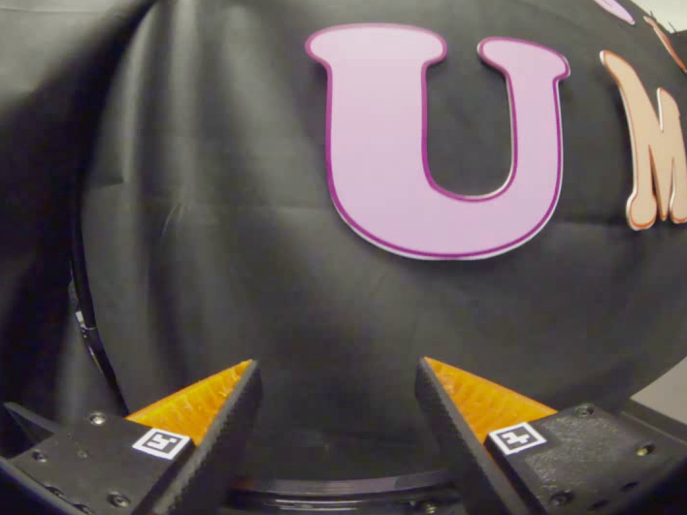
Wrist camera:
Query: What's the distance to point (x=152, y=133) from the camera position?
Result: Around 26.6 centimetres.
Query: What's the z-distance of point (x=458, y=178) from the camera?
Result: It's roughly 29.7 centimetres from the lens.
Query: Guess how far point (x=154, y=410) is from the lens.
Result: 8.8 centimetres or so.
